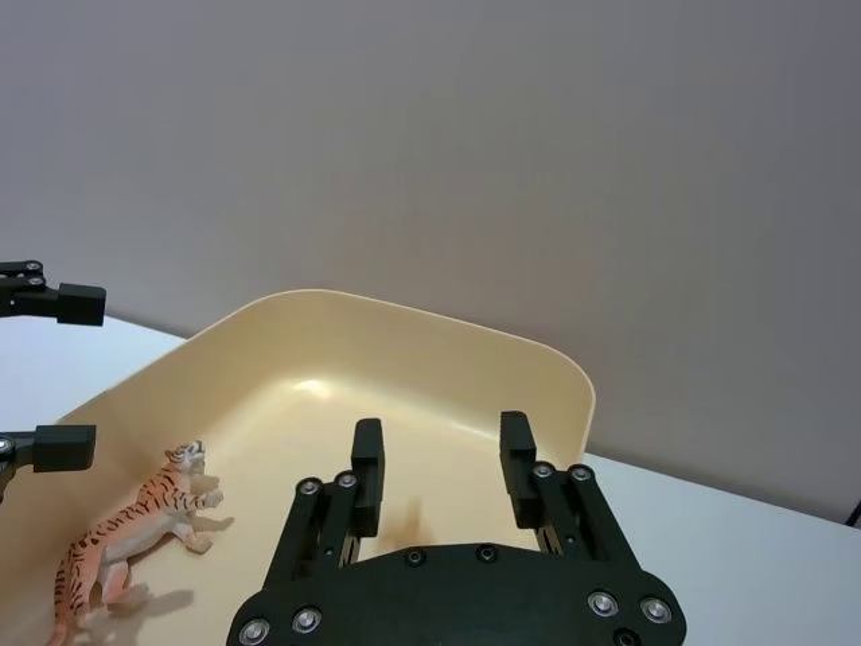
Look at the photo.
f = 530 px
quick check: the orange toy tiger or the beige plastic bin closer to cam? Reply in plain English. The orange toy tiger sits closer.
